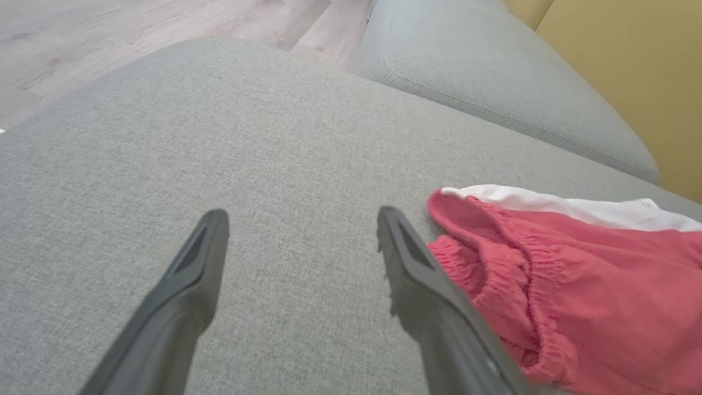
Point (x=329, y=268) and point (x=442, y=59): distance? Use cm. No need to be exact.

I'd say 59 centimetres.

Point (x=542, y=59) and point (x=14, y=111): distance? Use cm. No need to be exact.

I'd say 121 centimetres.

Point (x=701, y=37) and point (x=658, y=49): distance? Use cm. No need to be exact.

I'd say 10 centimetres.

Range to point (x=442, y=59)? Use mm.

Roughly 704 millimetres from the viewpoint.

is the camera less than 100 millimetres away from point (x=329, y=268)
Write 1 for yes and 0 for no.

0

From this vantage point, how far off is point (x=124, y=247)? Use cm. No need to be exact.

Point (x=124, y=247) sits about 19 centimetres away.

